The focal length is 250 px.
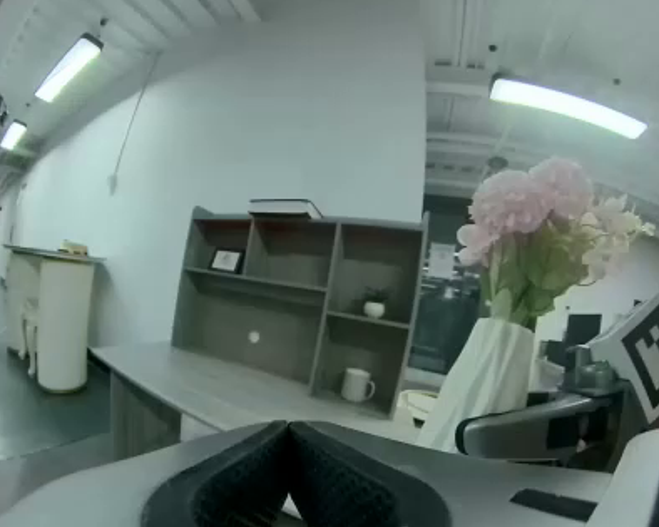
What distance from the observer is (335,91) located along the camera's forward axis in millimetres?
1072

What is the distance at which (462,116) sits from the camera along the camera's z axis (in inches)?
62.37

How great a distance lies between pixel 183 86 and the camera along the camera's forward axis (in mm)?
1374

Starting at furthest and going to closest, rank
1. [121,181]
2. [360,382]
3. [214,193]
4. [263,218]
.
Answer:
[121,181] > [214,193] > [263,218] > [360,382]

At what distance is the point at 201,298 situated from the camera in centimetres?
101.0

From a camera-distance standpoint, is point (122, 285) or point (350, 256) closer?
point (350, 256)

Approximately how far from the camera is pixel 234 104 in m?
1.206

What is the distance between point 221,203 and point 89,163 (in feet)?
5.758

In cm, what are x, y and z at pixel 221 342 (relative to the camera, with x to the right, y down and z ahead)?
(-45.0, 32.9, 95.9)

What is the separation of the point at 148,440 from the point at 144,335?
2.033 ft

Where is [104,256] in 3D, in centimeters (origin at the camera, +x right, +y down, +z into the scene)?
(-150.3, -9.5, 130.5)

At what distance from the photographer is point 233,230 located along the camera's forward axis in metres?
1.030

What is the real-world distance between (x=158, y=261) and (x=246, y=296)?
0.630 m

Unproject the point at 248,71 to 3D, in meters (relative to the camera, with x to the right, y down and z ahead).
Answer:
(-0.407, -1.112, 1.237)

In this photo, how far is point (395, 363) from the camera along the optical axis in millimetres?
798

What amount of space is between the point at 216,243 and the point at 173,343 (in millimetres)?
478

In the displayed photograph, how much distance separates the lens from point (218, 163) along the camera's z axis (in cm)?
115.7

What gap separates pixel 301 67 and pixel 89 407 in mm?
2042

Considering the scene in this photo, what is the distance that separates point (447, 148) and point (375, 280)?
128.8cm

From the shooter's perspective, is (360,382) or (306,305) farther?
(306,305)

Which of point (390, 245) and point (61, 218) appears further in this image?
point (61, 218)

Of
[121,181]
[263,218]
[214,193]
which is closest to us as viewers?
[263,218]

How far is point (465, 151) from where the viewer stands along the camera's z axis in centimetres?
159.5
